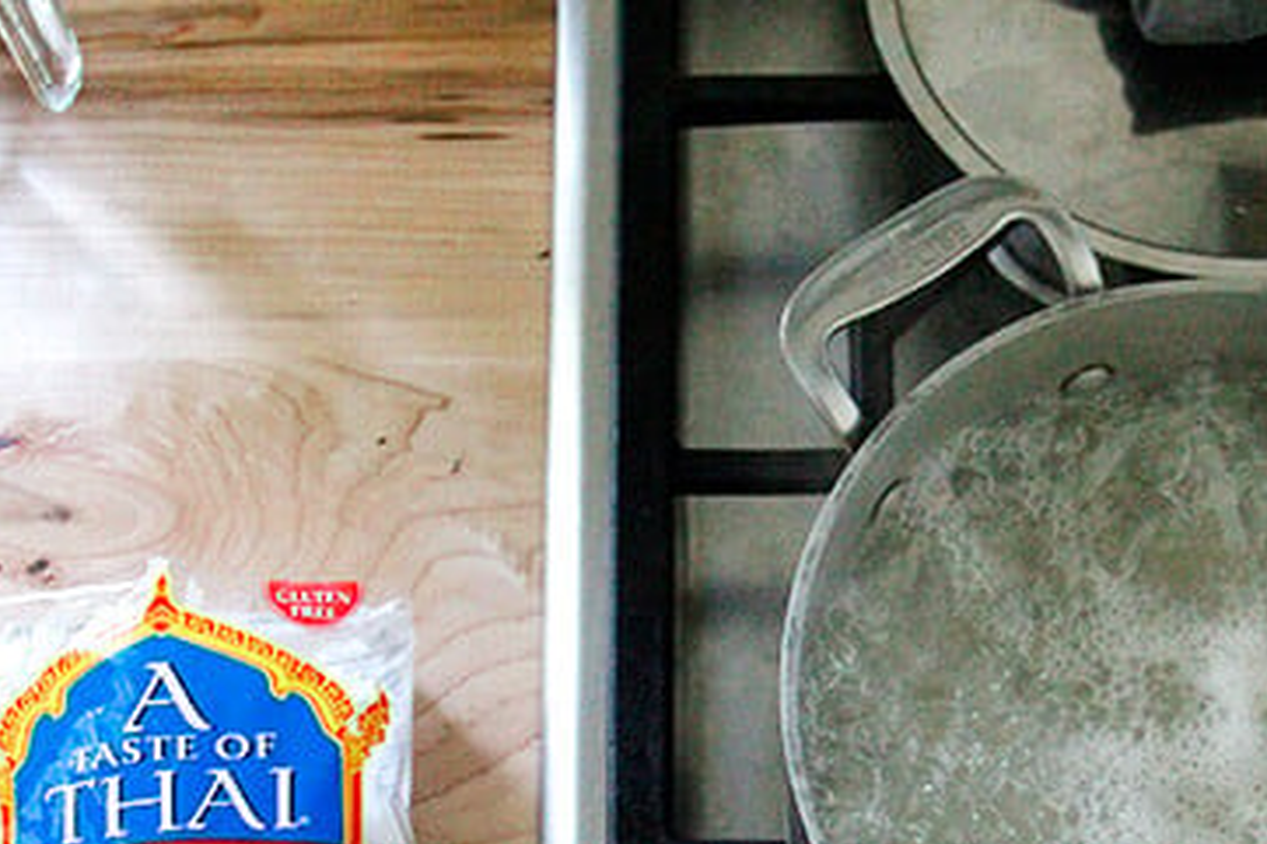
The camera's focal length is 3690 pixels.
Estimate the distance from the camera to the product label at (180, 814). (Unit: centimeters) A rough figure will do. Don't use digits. one hundred fourteen centimetres
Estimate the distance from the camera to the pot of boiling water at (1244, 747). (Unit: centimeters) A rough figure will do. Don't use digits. one hundred eleven centimetres
